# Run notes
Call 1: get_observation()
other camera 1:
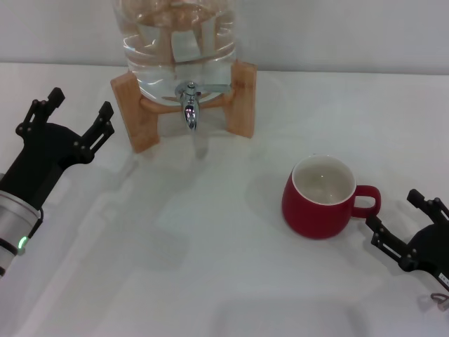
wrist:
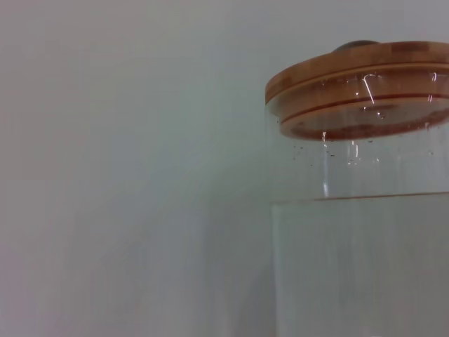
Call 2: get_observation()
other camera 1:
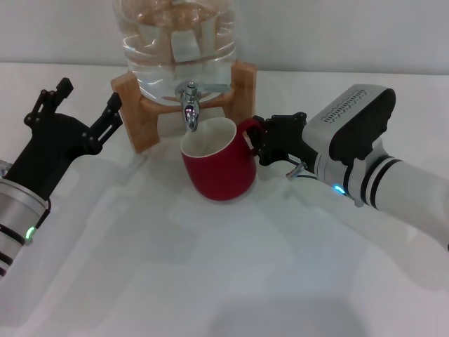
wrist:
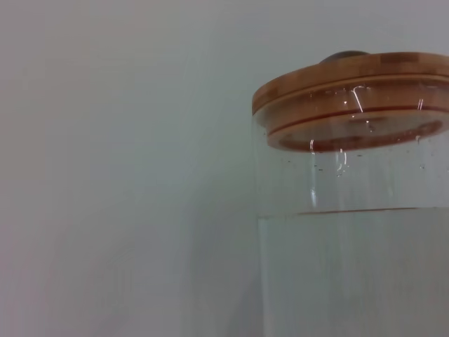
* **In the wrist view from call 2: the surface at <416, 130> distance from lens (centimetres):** 28.4
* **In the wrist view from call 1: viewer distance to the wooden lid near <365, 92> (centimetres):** 25.7
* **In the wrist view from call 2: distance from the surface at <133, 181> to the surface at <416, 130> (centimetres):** 23.3
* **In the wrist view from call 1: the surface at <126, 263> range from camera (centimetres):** 38.2
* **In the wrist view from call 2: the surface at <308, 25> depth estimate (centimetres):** 43.2
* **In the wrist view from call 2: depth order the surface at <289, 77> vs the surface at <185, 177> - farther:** surface at <185, 177>
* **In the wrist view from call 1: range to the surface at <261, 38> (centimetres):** 42.7
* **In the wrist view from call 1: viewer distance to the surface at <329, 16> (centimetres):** 43.9
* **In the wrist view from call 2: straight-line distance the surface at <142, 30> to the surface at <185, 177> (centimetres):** 14.7
